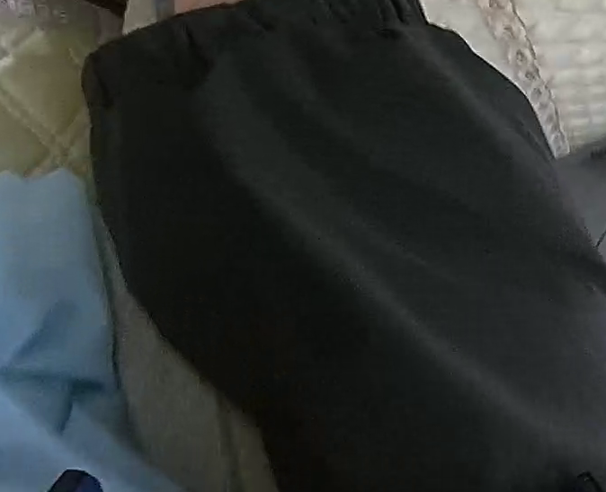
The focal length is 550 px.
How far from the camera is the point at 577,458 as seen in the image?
9.3cm

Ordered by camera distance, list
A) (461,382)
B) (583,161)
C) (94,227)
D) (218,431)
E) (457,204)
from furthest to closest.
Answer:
(583,161), (94,227), (218,431), (457,204), (461,382)

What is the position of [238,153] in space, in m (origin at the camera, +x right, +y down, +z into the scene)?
(-0.013, -0.019, 0.109)

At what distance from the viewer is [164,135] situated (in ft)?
0.375

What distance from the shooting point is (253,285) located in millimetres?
105

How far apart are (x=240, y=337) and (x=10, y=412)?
60 millimetres

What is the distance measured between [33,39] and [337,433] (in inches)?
7.25

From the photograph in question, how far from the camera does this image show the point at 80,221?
15.9cm

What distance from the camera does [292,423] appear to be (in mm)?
101

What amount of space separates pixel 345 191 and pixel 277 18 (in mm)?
50

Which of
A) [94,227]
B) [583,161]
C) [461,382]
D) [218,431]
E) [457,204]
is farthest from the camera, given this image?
[583,161]

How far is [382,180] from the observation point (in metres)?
0.115

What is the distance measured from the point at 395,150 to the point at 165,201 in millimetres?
50

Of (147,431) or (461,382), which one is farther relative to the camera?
(147,431)

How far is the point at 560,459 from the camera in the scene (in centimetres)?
9.2

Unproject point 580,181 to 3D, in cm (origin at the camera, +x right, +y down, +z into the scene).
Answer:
(65.3, -16.8, 119.6)

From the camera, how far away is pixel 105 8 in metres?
0.245

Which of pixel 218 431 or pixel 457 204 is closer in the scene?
pixel 457 204

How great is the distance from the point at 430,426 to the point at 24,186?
5.04 inches

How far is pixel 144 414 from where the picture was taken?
141mm

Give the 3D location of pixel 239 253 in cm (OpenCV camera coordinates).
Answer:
(-1.2, 0.1, 10.6)

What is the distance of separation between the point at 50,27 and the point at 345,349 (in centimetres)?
18.6
